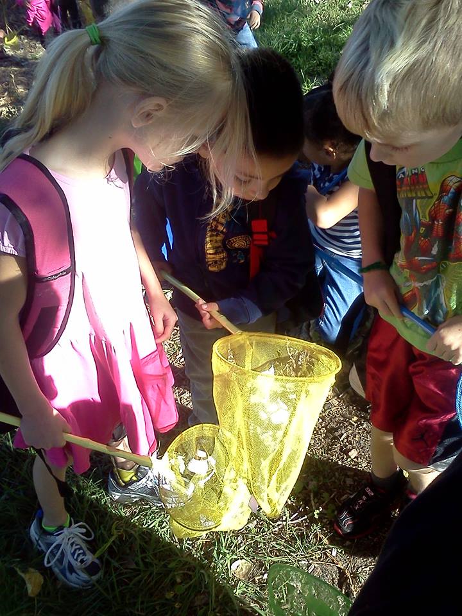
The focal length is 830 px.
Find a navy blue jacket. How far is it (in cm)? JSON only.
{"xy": [228, 242], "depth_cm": 145.7}
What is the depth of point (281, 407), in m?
1.285
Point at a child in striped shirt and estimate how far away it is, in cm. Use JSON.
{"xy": [332, 216], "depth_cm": 161.6}
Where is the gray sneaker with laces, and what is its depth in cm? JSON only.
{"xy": [67, 552], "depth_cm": 152.1}
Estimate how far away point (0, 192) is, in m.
1.157
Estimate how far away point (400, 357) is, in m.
1.381
